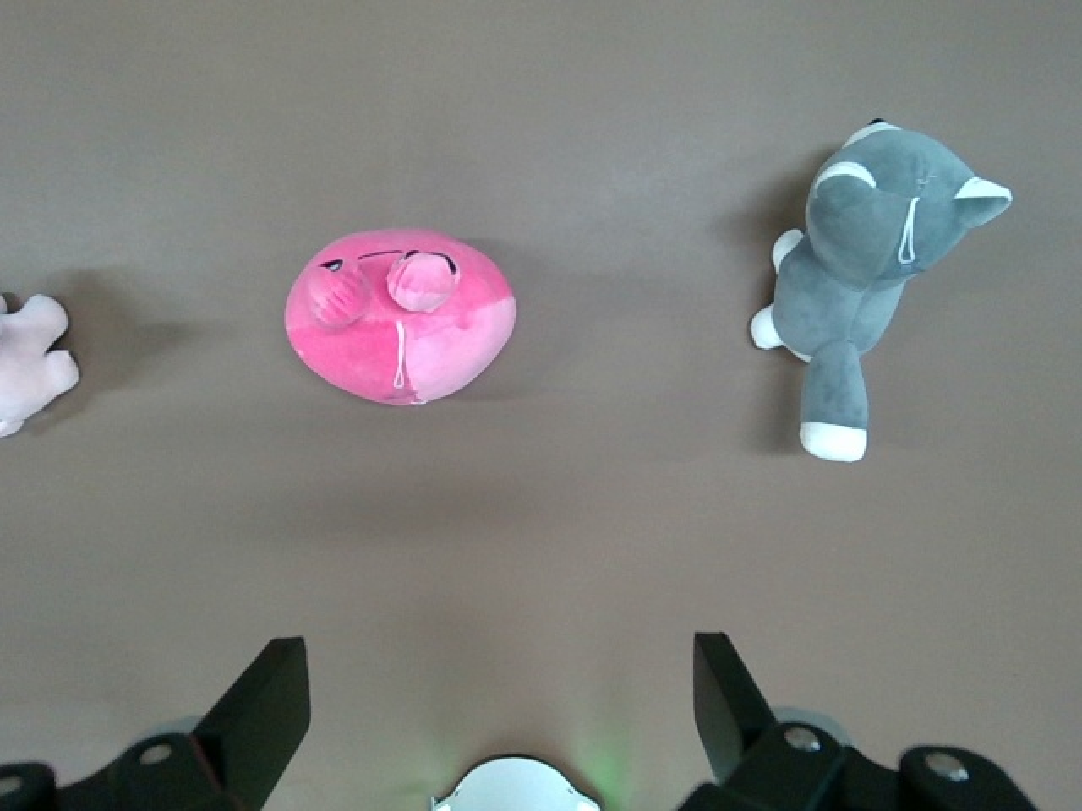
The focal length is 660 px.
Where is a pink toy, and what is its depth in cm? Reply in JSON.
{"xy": [403, 316], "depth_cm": 48.3}
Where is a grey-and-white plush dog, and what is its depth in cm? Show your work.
Pixel: (863, 288)
Edges: (803, 377), (940, 142)
Size in the image = sqrt((940 - 803)**2 + (377 - 142)**2) = 272 px
Actual size ~ 20.2 cm
Depth = focal length * actual size / size in the image = 660 * 20.2 / 272 = 49.0 cm
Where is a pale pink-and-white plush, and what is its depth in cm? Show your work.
Pixel: (26, 364)
Edges: (40, 294), (40, 409)
Size in the image = 409 - 294 = 115 px
Actual size ~ 10.9 cm
Depth = focal length * actual size / size in the image = 660 * 10.9 / 115 = 62.6 cm
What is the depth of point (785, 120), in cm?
59.4
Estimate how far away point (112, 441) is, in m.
0.665
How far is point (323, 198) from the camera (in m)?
0.615
